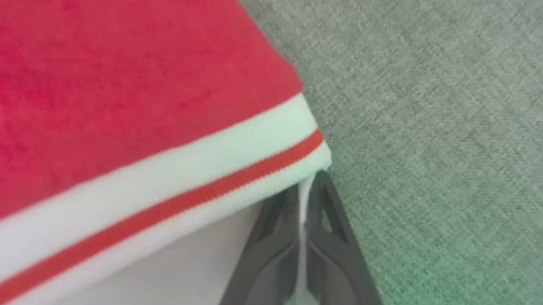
- i need the depth for point (398,262)
- About 3.7 in
- From where this photo was taken, how far away is point (144,184)?
- About 3.3 in
- How far would I have to move to get from point (144,184) to point (537,265) in a straight line?
- About 3.9 in
- How much farther into the scene does point (537,265) lie than point (339,253)?
- About 1.0 in
